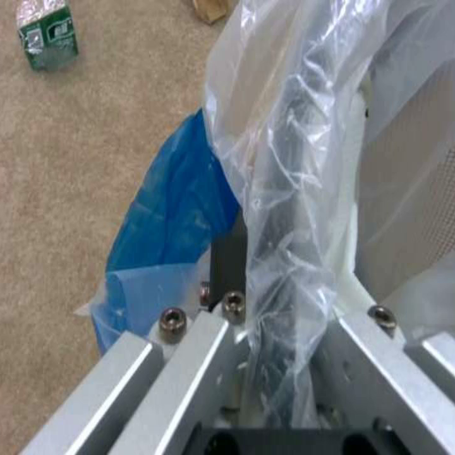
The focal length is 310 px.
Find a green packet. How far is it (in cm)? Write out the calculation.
Pixel: (45, 23)
Edge pixels: (20, 38), (74, 29)
Size in the image = sqrt((74 - 20)**2 + (38 - 29)**2) = 55 px
Actual size ~ 8.3 cm
Distance = focal length * actual size / size in the image = 310 * 8.3 / 55 = 46.8 cm
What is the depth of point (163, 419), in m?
0.064
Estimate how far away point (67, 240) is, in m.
0.417
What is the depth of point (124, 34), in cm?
53.2
